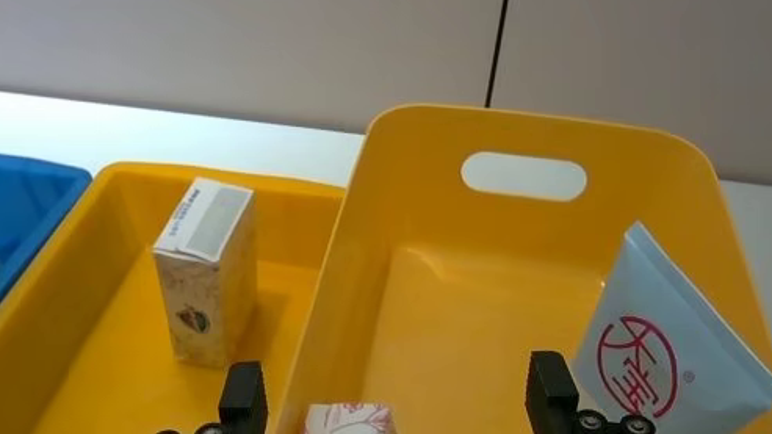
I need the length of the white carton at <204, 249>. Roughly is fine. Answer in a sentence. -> A ruler laid along the white carton at <204, 249> would read about 11cm.
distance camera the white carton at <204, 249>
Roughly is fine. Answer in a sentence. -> The image puts the white carton at <204, 249> at a depth of 31cm.
